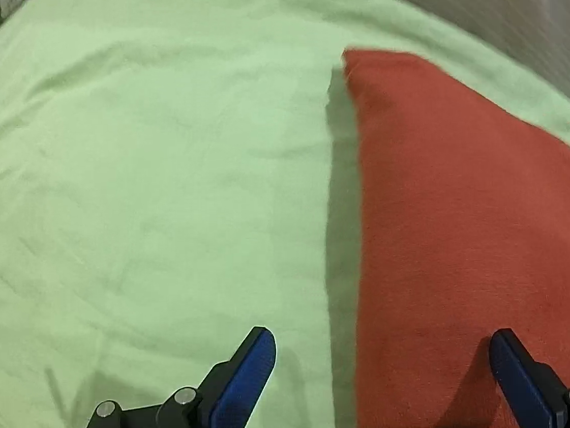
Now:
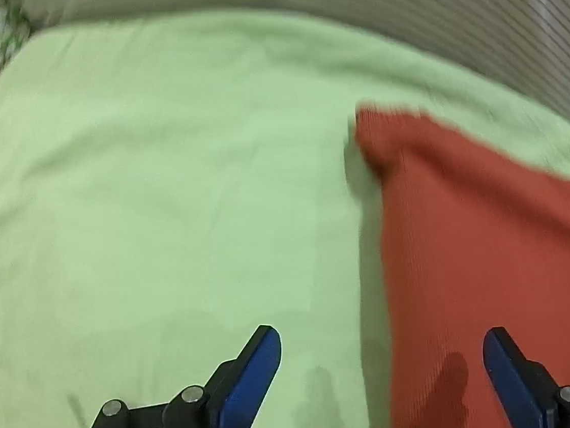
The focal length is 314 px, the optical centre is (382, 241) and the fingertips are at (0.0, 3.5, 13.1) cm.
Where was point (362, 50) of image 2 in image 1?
[369, 3]
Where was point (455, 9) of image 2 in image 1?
out of view
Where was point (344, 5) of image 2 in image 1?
out of view
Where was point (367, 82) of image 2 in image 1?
[371, 31]
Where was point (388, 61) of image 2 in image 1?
[393, 16]
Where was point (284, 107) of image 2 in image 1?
[291, 42]
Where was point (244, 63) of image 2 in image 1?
[258, 4]
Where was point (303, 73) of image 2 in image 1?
[312, 17]
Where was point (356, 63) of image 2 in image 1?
[362, 14]
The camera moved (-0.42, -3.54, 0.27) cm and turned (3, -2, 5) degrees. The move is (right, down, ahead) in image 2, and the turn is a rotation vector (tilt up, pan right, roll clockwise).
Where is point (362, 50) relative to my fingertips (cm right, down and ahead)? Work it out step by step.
Same point in image 1: (369, 3)
Lens distortion: too large to triangulate
Depth by eye ≈ 23.0 cm
Right of the camera ≈ -1.7 cm
Down from the camera ≈ -16.2 cm
Offset = (right, down, depth) - fingertips = (-1.7, -16.2, 23.0) - (0.0, 3.5, 13.1) = (-1.7, -19.7, 9.9) cm
Is that point where the fingertips would close? no
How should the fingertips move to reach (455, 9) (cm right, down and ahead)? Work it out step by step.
Same point in image 1: out of view, so can't triangulate
Depth by eye ≈ 21.7 cm
Right of the camera ≈ 6.4 cm
Down from the camera ≈ -20.5 cm
Offset = (right, down, depth) - fingertips = (6.4, -20.5, 21.7) - (0.0, 3.5, 13.1) = (6.4, -24.0, 8.6) cm
Is that point where the fingertips would close? no
